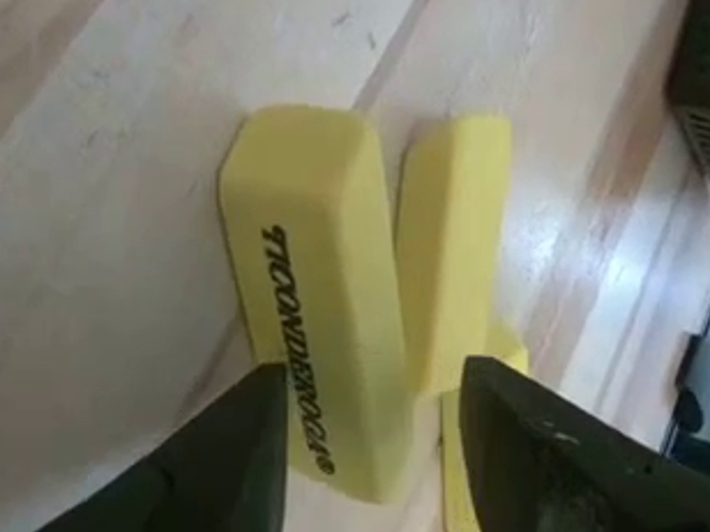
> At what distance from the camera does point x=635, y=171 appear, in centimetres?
Estimated at 23 cm.
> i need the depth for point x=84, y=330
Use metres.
0.09 m or so.
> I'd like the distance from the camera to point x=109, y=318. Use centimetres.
Somewhere near 9 cm.
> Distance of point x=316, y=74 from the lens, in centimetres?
Close to 11 cm.
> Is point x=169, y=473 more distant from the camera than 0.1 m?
No
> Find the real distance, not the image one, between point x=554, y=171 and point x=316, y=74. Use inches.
About 4 in.
